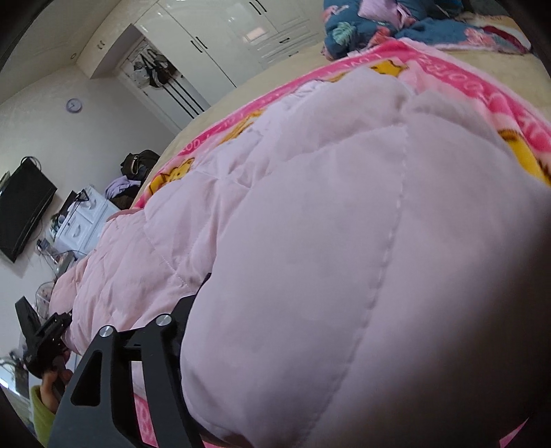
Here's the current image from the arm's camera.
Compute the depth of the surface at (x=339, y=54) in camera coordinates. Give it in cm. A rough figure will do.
52 centimeters.

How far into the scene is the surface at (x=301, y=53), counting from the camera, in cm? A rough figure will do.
105 centimeters.

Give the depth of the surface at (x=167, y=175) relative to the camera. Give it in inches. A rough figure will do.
25 inches.

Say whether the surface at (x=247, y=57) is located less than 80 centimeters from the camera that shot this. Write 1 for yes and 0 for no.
0

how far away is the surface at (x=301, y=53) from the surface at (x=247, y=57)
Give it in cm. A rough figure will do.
120 centimeters.

